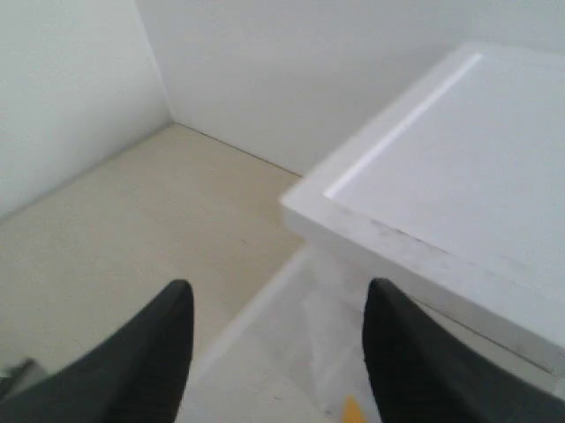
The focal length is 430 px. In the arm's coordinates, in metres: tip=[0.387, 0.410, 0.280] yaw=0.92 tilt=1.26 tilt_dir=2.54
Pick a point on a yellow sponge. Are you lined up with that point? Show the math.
Yellow sponge: pixel (350, 409)
Going straight down, the gripper lands: below the image
Error right in the image ≈ 0.021 m
Error up in the image ≈ 0.111 m
Image right, in the arm's axes = (cos(yaw), sin(yaw)) = (cos(0.92), sin(0.92)) = (0.606, 0.796)
Image up, in the arm's axes = (-sin(yaw), cos(yaw)) = (-0.796, 0.606)
Move = error right × image right + error up × image up = 0.021 × (0.606, 0.796) + 0.111 × (-0.796, 0.606) = (-0.076, 0.084) m
Target = tip + move = (0.387, 0.410) + (-0.076, 0.084) = (0.311, 0.494) m
Length of the move = √((-0.076)² + 0.084²) = 0.113 m
Lined up (within 0.02 m)? 0.113 ≥ 0.02, so no
